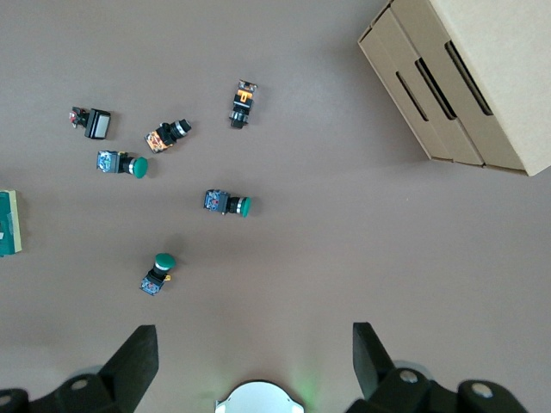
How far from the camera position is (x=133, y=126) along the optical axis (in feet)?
1.940

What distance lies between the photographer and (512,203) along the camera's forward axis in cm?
60.7

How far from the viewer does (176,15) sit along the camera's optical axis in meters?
0.553

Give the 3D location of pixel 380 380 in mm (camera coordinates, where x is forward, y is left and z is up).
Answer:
(111, -35, -58)

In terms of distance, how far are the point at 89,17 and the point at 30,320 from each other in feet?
1.957

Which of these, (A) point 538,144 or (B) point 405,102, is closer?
(A) point 538,144

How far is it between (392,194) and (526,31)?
0.328 meters

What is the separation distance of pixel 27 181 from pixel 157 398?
515 mm

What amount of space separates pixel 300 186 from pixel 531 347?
0.572 meters

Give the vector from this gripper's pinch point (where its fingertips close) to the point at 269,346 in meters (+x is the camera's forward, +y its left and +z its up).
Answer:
(0.517, 0.007, -0.224)

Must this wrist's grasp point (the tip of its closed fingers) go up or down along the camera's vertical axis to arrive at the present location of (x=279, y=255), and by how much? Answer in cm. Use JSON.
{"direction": "down", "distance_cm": 3.2}

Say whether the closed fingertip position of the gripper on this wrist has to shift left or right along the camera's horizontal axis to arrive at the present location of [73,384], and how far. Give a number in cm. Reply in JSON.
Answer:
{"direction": "left", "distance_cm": 5.3}

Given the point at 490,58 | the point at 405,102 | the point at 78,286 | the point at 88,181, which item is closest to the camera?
the point at 490,58

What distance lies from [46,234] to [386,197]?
64.9 centimetres

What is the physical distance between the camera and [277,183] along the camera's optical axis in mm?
609

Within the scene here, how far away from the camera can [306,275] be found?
25.44 inches

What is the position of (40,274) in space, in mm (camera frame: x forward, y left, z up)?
(655, 470, -132)

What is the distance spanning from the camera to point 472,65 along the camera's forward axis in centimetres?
32.7

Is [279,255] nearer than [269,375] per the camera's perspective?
Yes

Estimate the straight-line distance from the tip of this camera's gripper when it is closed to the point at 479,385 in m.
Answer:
0.098

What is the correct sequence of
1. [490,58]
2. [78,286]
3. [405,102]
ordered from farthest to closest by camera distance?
1. [78,286]
2. [405,102]
3. [490,58]

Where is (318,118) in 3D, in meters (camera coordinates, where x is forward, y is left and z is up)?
(0.583, -0.072, 0.157)

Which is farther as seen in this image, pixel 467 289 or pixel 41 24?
pixel 467 289

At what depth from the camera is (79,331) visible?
2.235 ft

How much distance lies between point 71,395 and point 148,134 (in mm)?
556

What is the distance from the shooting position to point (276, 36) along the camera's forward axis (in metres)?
0.556

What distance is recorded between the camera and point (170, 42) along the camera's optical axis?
1.842 feet
